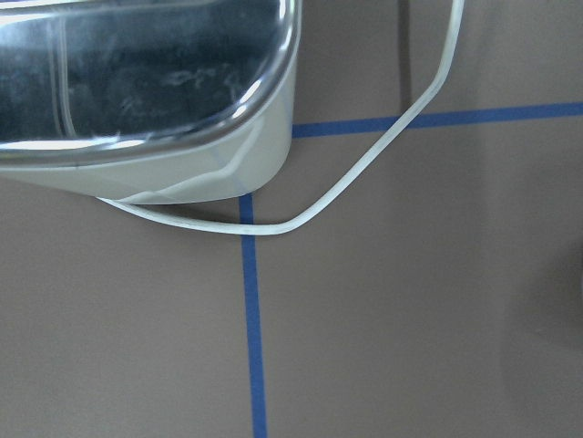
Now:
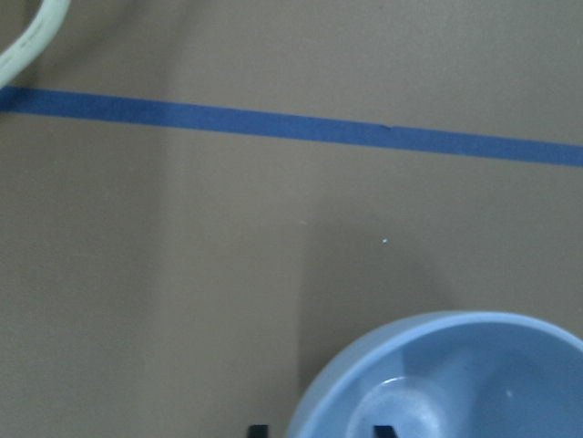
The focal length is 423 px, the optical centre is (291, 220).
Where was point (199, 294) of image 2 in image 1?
[509, 211]
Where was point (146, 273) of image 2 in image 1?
[479, 203]
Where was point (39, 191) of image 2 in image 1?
[420, 167]
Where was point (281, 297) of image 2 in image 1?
[554, 208]
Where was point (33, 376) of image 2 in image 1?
[430, 264]
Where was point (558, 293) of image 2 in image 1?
out of view
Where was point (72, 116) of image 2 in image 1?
[431, 126]
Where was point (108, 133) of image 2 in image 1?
[450, 132]
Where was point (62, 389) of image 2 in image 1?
[446, 270]
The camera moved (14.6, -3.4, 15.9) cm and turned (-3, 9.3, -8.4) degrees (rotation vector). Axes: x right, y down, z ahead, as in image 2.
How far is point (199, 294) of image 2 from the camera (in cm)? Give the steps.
Same point in image 1: (509, 211)
Lens distortion: small
With the camera's turn undone = (509, 211) rotated by (3, -9.3, 8.4) degrees = (429, 215)
Shift in x = 429 - 199 = 230 px
Pixels from centre = 429 - 291 = 138 px
Depth = (focal length * move right - pixels from centre * move ahead) / shift = (423 * 14.6 - 138 * 15.9) / 230 = (6175.8 - 2194.2) / 230 = 3981.6 / 230 = 17.3 cm
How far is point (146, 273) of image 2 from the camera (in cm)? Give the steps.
Same point in image 1: (479, 203)
Lens distortion: small
With the camera's turn undone = (479, 203) rotated by (3, -9.3, 8.4) degrees = (404, 204)
Shift in x = 404 - 146 = 258 px
Pixels from centre = 404 - 291 = 113 px
Depth = (focal length * move right - pixels from centre * move ahead) / shift = (423 * 14.6 - 113 * 15.9) / 258 = (6175.8 - 1796.7) / 258 = 4379.1 / 258 = 17.0 cm
